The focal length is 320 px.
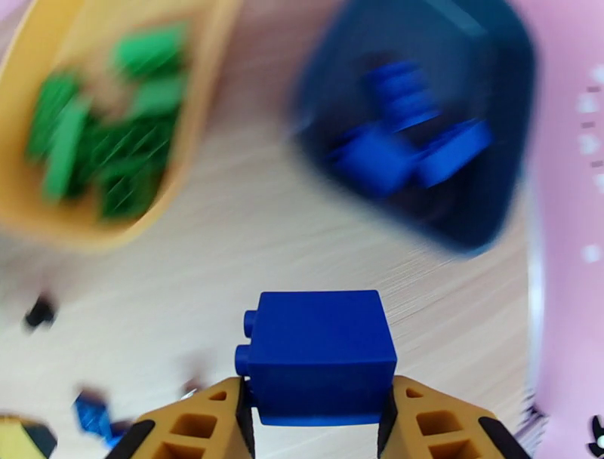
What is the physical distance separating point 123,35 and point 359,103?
0.19 metres

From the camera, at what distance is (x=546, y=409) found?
353mm

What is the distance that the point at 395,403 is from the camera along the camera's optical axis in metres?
0.07

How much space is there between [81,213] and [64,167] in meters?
0.03

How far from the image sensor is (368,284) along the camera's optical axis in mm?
235

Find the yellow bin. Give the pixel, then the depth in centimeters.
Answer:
(155, 136), 16.4 centimeters

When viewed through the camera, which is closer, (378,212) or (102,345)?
(378,212)

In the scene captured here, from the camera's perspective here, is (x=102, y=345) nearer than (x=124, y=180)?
No

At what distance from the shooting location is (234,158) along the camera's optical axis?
7.98 inches

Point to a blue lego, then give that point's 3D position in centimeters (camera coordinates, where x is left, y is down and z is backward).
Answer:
(317, 354), at (-0.1, 3.0, -7.8)

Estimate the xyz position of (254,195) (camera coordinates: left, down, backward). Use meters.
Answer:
(0.038, -0.028, -0.209)

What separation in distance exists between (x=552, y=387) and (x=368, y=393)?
0.50 m

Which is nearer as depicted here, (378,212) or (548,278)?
(378,212)

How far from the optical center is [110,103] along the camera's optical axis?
172mm

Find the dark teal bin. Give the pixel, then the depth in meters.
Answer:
[483, 204], 0.208 meters

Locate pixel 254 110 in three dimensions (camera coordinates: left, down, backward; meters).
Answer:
(0.039, -0.087, -0.202)

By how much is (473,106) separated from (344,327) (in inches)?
9.82

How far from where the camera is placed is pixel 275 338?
8.3 centimetres

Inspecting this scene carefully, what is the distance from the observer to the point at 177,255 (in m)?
0.20

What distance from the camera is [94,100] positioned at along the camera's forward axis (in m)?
0.17
